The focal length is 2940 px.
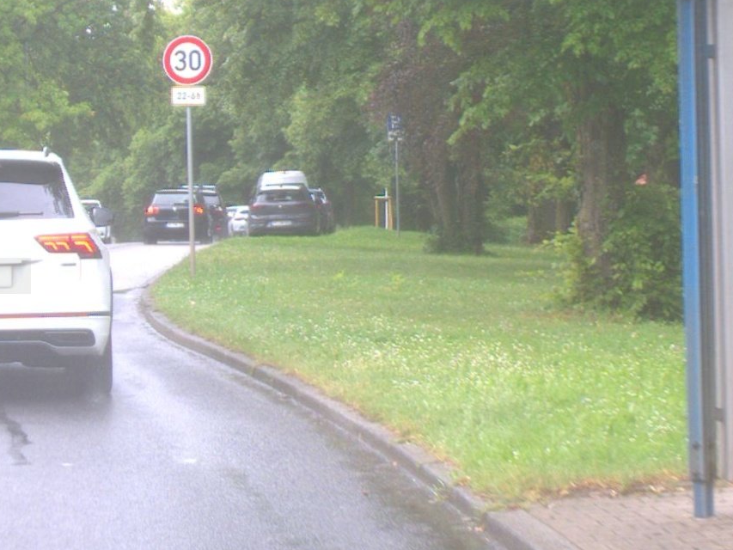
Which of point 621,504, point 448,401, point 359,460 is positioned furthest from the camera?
point 448,401

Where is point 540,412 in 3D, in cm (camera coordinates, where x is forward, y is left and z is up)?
(1499, -88, -69)

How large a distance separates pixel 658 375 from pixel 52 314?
12.2 feet

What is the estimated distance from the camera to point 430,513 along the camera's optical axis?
12915mm

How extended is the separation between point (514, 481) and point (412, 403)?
3929 mm

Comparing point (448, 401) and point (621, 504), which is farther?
point (448, 401)

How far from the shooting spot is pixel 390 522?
1237 centimetres

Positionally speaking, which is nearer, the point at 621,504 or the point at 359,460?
the point at 621,504

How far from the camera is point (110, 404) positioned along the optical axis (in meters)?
18.5

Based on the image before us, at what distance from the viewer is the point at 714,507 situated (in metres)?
11.7

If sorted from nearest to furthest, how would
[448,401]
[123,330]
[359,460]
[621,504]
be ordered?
[621,504]
[359,460]
[448,401]
[123,330]

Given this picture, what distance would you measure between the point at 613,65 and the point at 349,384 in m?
7.42

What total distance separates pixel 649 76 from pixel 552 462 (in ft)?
41.6

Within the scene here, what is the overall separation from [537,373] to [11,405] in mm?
3326

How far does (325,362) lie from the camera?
20.1m

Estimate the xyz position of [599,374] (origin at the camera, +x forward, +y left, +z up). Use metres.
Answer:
(18.36, -1.44, -0.61)

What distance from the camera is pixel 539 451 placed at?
13.2m

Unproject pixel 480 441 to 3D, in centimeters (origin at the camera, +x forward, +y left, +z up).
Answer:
(1415, -54, -79)

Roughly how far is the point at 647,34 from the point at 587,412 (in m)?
9.28

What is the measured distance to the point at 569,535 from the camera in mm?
11379

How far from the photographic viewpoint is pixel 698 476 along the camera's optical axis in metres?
12.5

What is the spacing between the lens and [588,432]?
13.9m
